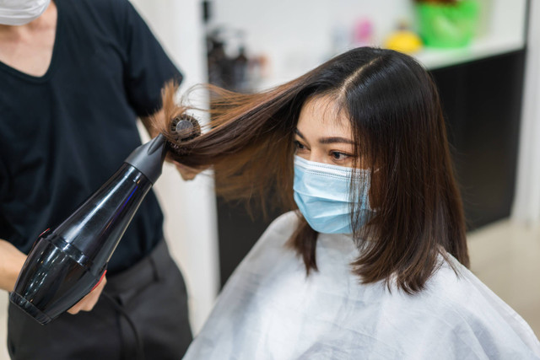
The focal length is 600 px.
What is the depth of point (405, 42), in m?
3.14
